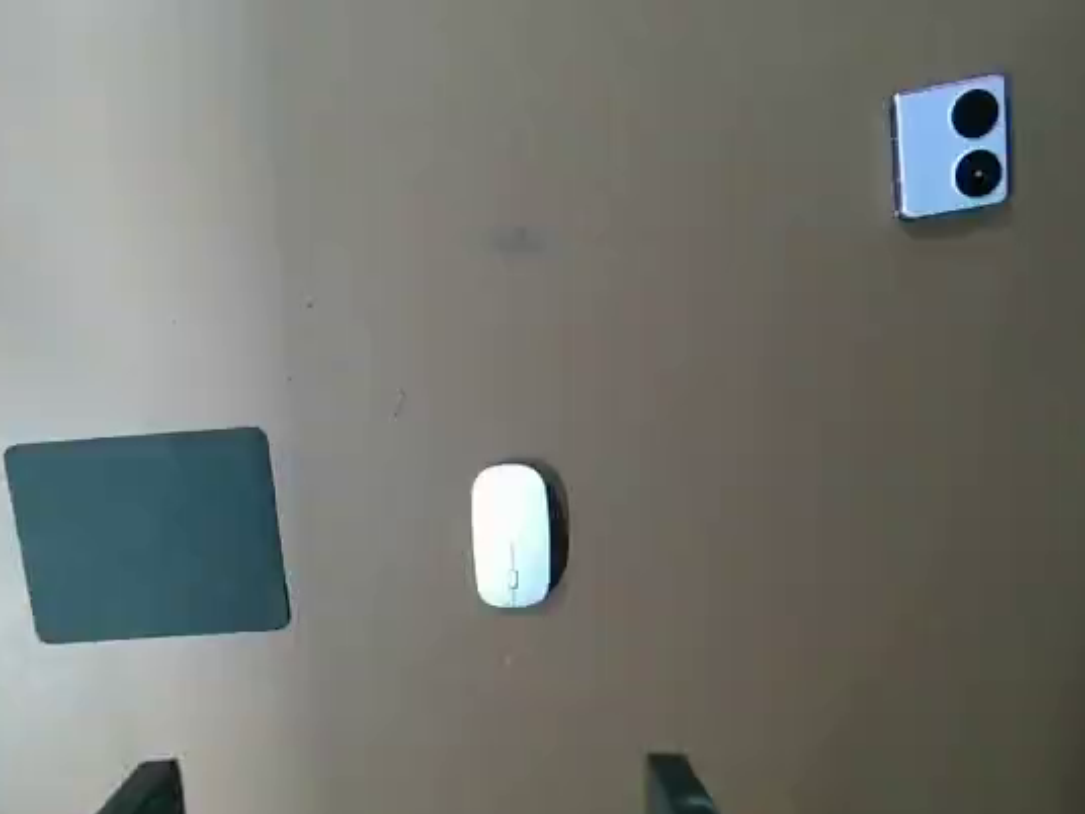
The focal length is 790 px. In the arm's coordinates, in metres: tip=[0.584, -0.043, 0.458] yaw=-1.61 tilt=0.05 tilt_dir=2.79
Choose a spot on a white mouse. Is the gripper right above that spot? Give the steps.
White mouse: pixel (509, 495)
Going straight down, the gripper lands at: (464, 462)
Offset right in the image ≈ 0.034 m
Offset up in the image ≈ -0.024 m
Image right, in the arm's axes = (cos(yaw), sin(yaw)) = (cos(-1.61), sin(-1.61)) = (-0.039, -0.999)
Image up, in the arm's axes = (-sin(yaw), cos(yaw)) = (0.999, -0.039)
Move = offset right * image right + offset up * image up = 0.034 * (-0.039, -0.999) + (-0.024) * (0.999, -0.039) = (-0.025, -0.033) m
Target = tip + move = (0.584, -0.043) + (-0.025, -0.033) = (0.559, -0.076) m
Length of the move = sqrt((-0.025)^2 + (-0.033)^2) = 0.041 m
Lined up (within 0.02 m)? 0.041 >= 0.02, so no
